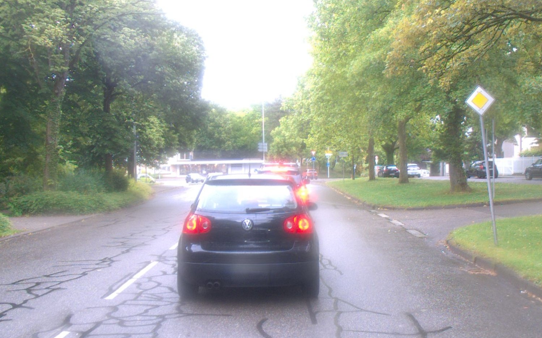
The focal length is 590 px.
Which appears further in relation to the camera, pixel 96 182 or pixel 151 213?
pixel 96 182

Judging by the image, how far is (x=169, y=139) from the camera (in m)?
60.2

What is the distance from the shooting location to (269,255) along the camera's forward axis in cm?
642

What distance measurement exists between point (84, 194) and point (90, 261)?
1515cm

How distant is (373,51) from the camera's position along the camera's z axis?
79.2 ft

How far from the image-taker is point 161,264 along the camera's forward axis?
388 inches

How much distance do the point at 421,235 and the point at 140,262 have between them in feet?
23.0

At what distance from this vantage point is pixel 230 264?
257 inches

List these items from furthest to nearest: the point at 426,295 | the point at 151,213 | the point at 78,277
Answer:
1. the point at 151,213
2. the point at 78,277
3. the point at 426,295

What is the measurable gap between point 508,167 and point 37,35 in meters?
48.2

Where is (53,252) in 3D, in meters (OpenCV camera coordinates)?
(-4.39, 1.62, 12.02)

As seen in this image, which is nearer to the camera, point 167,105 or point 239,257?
point 239,257

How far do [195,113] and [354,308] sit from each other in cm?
2826

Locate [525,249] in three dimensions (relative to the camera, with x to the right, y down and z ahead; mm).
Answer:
(4568, 1375, 10337)

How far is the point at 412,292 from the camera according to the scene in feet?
24.6

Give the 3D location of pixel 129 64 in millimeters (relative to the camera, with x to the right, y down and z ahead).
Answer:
(-6987, -4924, 29363)

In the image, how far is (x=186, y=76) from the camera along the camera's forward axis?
31.3 metres

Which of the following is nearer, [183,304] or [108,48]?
[183,304]

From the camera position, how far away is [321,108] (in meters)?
41.2

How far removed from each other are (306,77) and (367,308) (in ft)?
120

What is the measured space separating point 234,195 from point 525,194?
59.6ft

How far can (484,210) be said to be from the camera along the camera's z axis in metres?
19.5

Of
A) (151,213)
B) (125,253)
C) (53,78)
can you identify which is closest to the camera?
(125,253)
